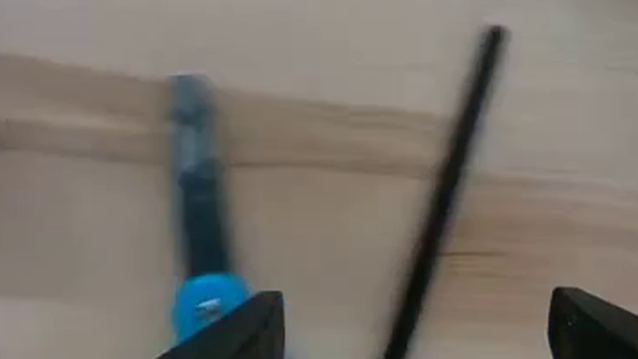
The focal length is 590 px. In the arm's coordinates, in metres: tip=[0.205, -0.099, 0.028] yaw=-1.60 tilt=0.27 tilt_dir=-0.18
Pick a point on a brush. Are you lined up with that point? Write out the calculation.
Brush: pixel (431, 245)
Spot straight below the gripper: (409, 277)
Offset right in the image ≈ 0.006 m
Offset up in the image ≈ 0.009 m
Image right, in the arm's axes = (cos(yaw), sin(yaw)) = (cos(-1.60), sin(-1.60)) = (-0.029, -1.000)
Image up, in the arm's axes = (-sin(yaw), cos(yaw)) = (1.000, -0.029)
Move = offset right × image right + offset up × image up = 0.006 × (-0.029, -1.000) + 0.009 × (1.000, -0.029) = (0.009, -0.006) m
Target = tip + move = (0.205, -0.099) + (0.009, -0.006) = (0.214, -0.105) m
Length of the move = √(0.009² + (-0.006)²) = 0.011 m
Lined up (within 0.02 m)? 0.011 < 0.02, so yes
